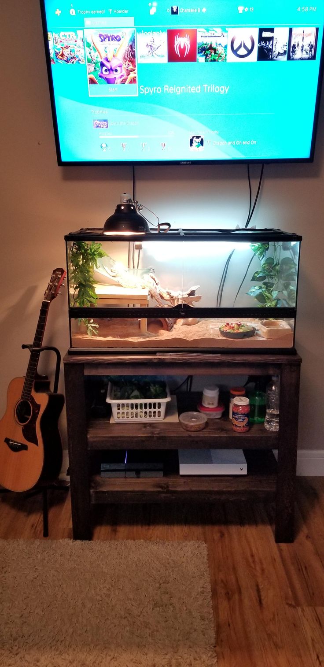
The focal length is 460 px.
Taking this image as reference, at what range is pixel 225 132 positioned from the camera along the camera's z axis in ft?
6.14

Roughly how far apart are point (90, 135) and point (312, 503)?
1908 millimetres

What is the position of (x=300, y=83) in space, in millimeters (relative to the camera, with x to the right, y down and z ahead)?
(547, -989, 1805)

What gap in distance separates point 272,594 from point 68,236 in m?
1.48

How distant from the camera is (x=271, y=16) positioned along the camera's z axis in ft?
5.70

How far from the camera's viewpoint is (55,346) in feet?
7.25

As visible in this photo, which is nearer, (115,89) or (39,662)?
(39,662)

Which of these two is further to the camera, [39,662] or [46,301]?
[46,301]

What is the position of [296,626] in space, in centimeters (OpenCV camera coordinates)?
(44, 96, 150)

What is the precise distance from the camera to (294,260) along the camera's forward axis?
5.49ft

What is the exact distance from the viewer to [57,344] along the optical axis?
2.22m

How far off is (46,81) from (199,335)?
1.25m

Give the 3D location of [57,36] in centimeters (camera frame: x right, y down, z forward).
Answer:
(-40, -114, 175)

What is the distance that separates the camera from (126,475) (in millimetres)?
1916

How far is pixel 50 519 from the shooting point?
6.68 ft

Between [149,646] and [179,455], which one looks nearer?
[149,646]

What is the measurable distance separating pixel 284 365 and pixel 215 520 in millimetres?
786

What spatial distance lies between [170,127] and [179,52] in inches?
10.5

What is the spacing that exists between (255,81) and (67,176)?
87 centimetres

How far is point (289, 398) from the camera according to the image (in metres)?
1.76

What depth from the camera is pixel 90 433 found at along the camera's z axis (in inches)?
71.9
